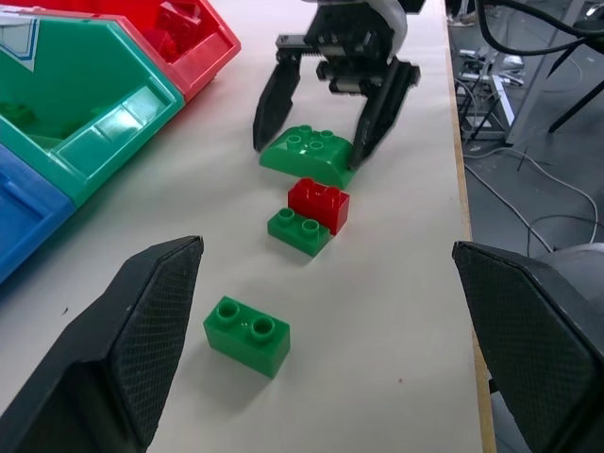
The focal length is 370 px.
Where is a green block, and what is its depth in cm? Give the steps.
Position in the image: (255, 339)
Opposite edges: (209, 315), (286, 354)
Size in pixels = sqrt((286 - 209)^2 + (354 - 315)^2) = 86 px
Physical size: about 3.6 cm
Depth = focal length * physical size / size in pixels = 370 * 3.6 / 86 = 15.5 cm
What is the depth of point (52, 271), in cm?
19.6
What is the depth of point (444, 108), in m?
0.325
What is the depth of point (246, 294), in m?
0.187
